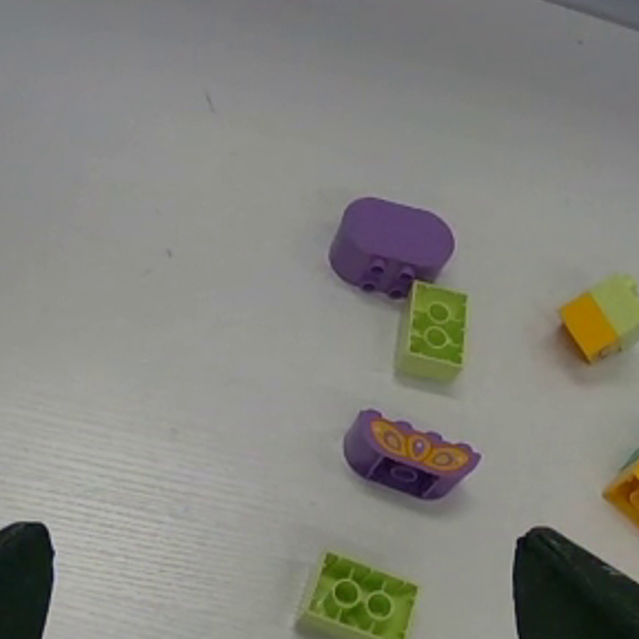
**Question:** Compared with panning left, does panning the camera right carry more or less chance of the lime-green brick at column 433, row 325 blocking the middle of the view?
A. less
B. more
**Answer:** B.

**Question:** Which side edge, right or left, could the lime-green brick at column 433, row 325 reach with the shorter sideways trip?
A. right
B. left
**Answer:** A.

